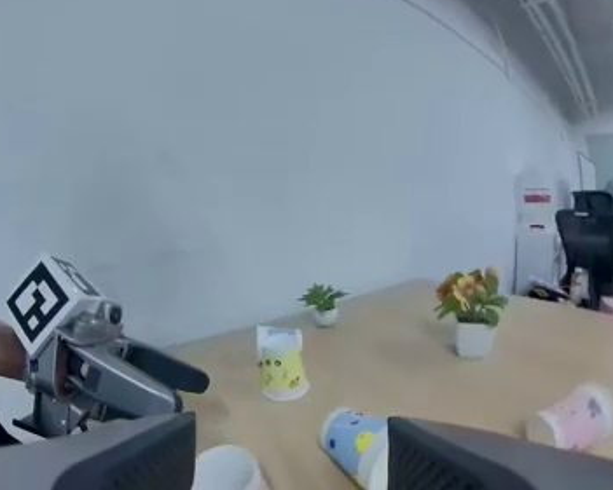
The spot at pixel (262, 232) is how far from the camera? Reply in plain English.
From the lens, the spot at pixel (262, 232) is about 0.741 metres away.
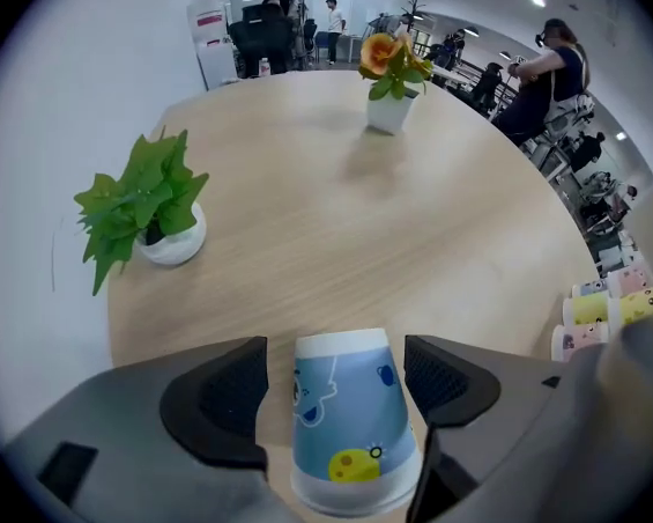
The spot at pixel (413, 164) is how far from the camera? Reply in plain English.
From the lens, the spot at pixel (413, 164) is about 0.205 metres away.
